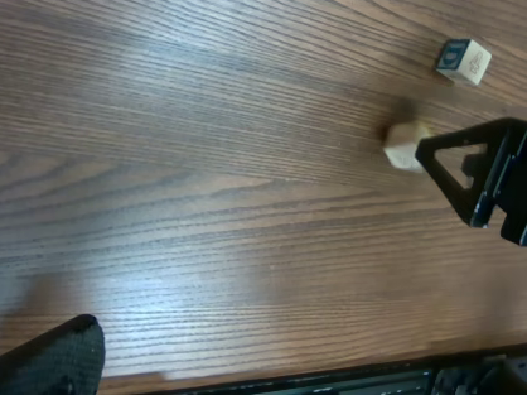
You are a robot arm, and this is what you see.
### Would the block located at (465, 58) make it through a 3cm-wide passage? Return a boolean.
false

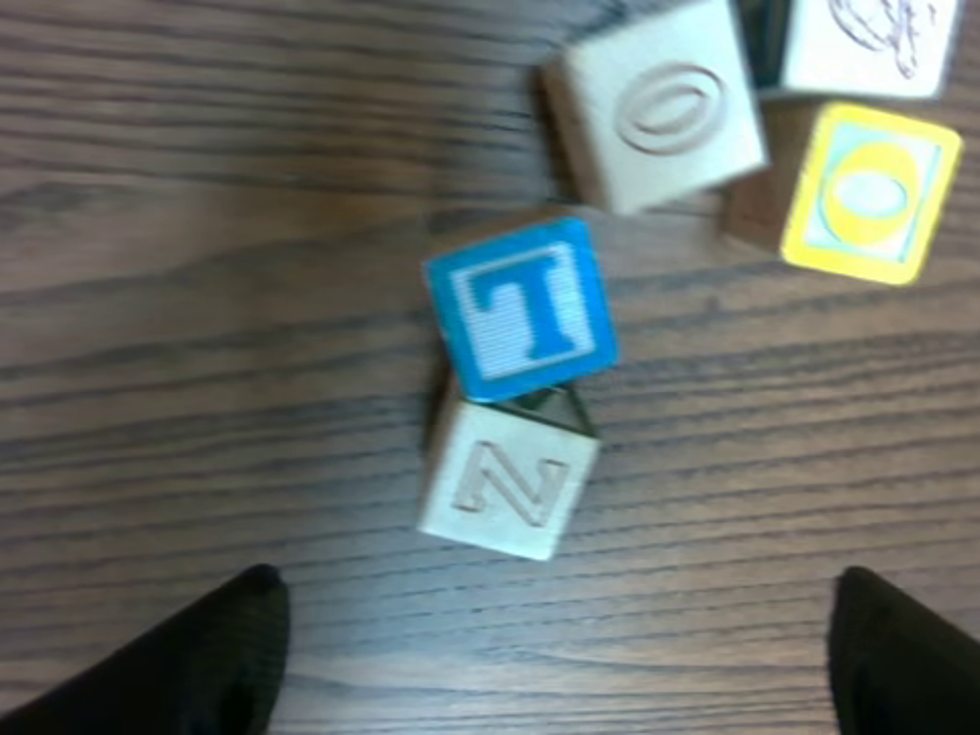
### Would the blue-bordered block make it through a 1cm-wide passage? Return a boolean.
false

